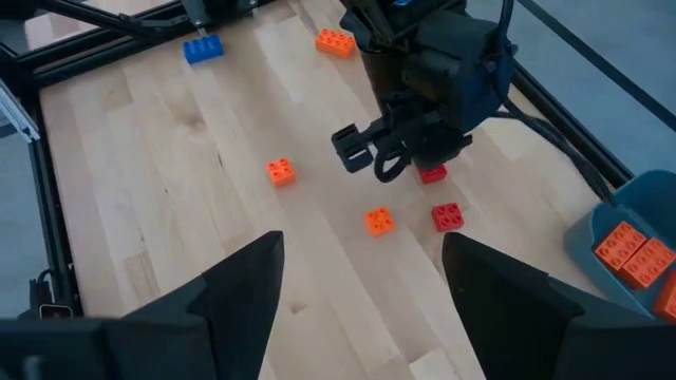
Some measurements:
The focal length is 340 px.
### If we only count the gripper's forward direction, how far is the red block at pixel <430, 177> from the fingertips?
Around 365 mm to go.

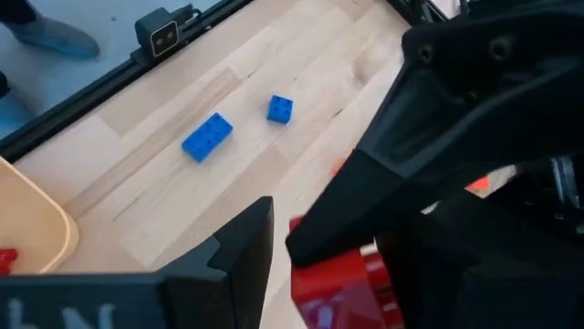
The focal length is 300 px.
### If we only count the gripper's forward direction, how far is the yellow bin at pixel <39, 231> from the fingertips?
Around 177 mm to go.

